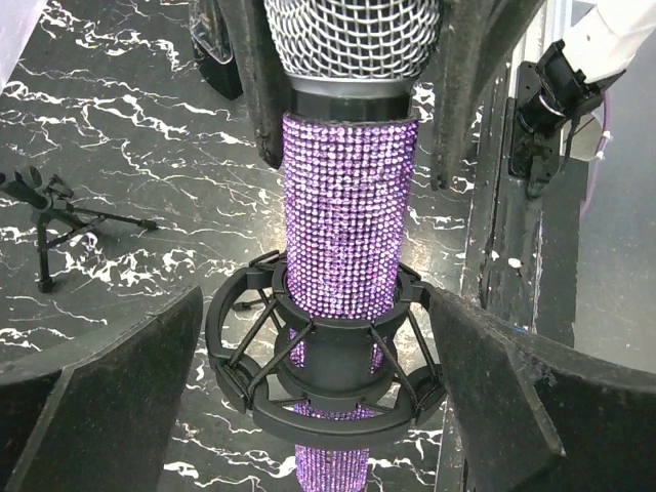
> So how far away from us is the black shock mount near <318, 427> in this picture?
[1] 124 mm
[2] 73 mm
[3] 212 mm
[1] 124 mm
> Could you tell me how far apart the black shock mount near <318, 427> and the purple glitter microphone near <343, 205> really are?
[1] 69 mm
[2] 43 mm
[1] 69 mm
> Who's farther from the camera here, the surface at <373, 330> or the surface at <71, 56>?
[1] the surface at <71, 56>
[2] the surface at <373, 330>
[1] the surface at <71, 56>
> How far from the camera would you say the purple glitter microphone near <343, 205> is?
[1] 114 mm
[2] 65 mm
[1] 114 mm
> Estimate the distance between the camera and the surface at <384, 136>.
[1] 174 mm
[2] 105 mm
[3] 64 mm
[2] 105 mm
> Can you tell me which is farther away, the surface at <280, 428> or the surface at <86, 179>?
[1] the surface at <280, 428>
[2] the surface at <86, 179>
[2] the surface at <86, 179>
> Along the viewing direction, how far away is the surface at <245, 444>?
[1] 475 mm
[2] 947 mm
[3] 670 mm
[1] 475 mm
